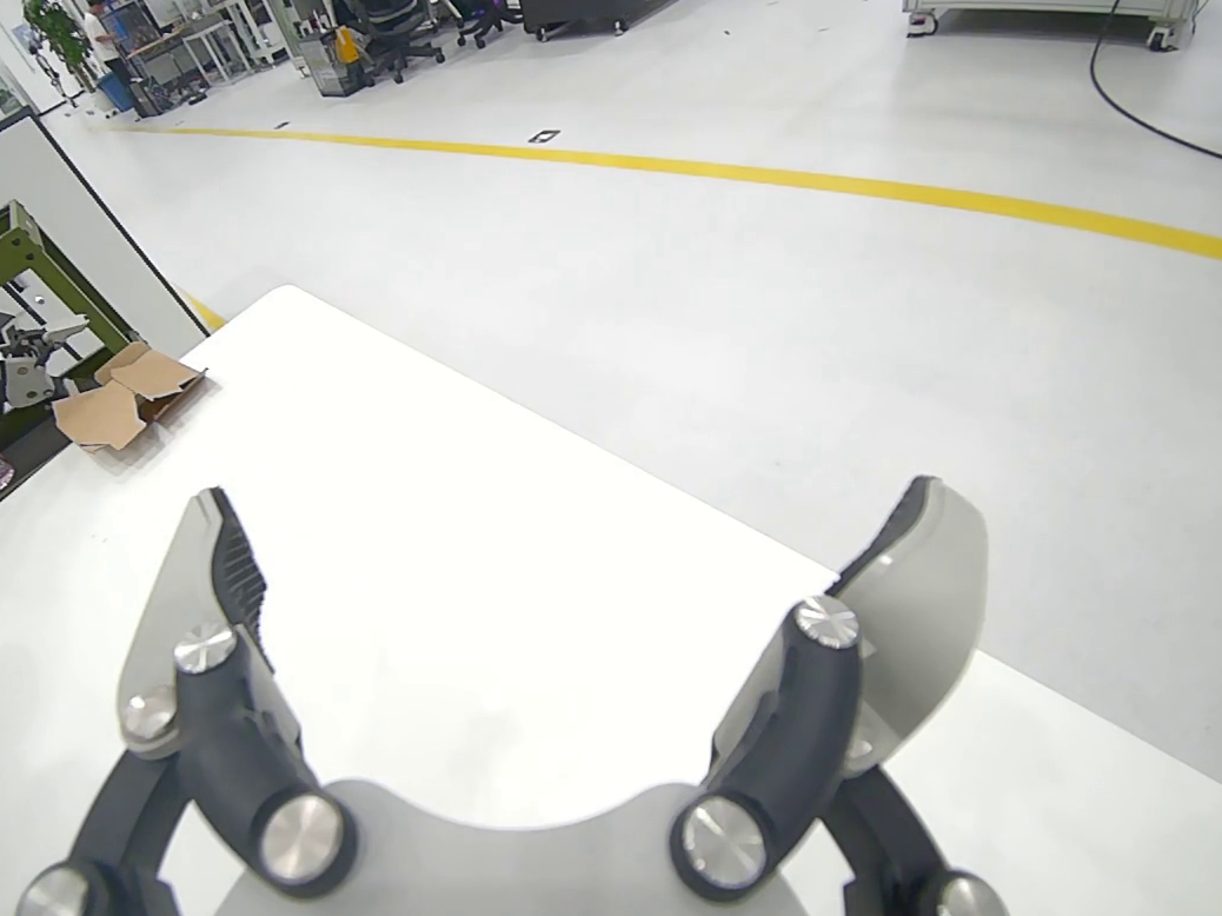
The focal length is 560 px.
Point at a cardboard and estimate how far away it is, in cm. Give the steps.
Pixel: (141, 384)
Edges: (71, 439), (172, 360)
Apparent size = √((172 − 71)² + (439 − 360)²) = 128 px
Real size ≈ 13.2 cm
Depth = focal length × real size ÷ apparent size = 560 × 13.2 ÷ 128 = 57.8 cm
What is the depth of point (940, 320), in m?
1.235
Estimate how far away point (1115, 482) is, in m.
0.893
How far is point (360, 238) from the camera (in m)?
2.137
